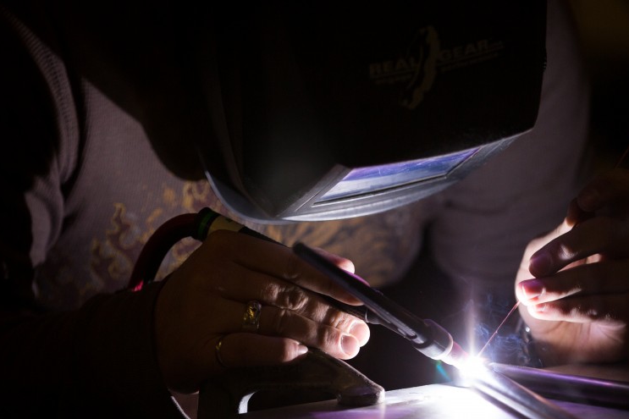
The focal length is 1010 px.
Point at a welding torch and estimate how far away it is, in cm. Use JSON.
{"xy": [352, 283], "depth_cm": 56.1}
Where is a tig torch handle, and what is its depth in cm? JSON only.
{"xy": [232, 225], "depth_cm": 64.5}
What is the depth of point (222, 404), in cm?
61.4
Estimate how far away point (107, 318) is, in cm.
63.0
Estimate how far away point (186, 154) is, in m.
0.777
